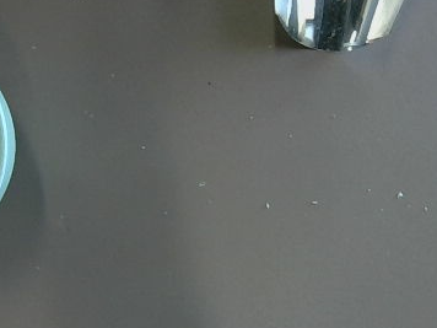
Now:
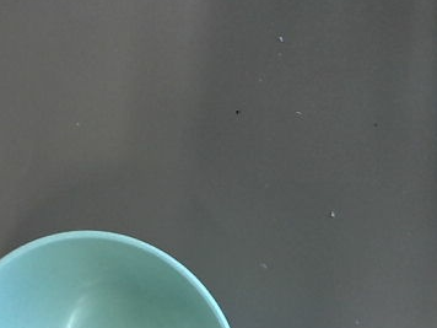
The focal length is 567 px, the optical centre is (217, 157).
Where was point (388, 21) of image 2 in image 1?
out of view
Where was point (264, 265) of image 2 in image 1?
[35, 47]
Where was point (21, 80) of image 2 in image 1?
out of view
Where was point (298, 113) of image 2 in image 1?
out of view
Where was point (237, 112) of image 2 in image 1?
out of view
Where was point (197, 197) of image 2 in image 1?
out of view
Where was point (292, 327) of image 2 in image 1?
[65, 89]
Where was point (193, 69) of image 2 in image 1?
out of view
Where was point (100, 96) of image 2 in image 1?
out of view
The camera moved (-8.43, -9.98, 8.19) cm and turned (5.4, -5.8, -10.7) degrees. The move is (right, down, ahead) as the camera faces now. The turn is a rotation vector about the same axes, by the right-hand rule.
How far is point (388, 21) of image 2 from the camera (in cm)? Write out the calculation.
Match in image 1: out of view, so can't triangulate
Depth by eye: about 26.6 cm
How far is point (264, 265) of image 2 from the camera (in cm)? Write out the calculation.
Match in image 1: (35, 47)
Lens distortion: small
With the camera's turn undone = (35, 47) rotated by (-5.4, 5.8, 10.7) degrees = (116, 78)
Shift in y = 78 - 265 = -187 px
Pixels from centre = 78 - 157 = -79 px
Depth = (focal length * move down - pixels from centre * move ahead) / shift = (567 * (-9.98) - (-79) * 8.19) / (-187) = (-5658.66 - (-647.01)) / (-187) = -5011.65 / (-187) = 26.8 cm
